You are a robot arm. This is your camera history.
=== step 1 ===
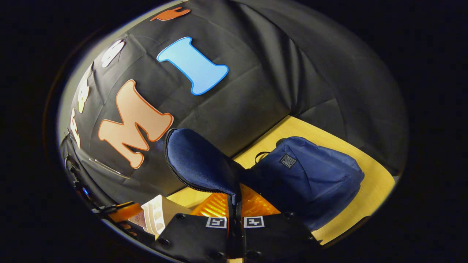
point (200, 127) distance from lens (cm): 40
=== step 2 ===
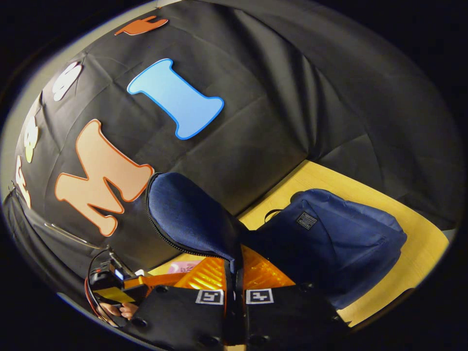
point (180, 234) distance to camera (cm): 10
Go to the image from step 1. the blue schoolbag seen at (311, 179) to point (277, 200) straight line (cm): 9
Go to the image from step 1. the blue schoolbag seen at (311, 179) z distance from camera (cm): 20
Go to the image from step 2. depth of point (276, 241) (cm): 24
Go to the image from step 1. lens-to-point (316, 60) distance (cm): 30
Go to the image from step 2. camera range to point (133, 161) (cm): 35
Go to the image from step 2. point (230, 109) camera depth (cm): 36
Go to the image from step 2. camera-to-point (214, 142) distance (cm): 38
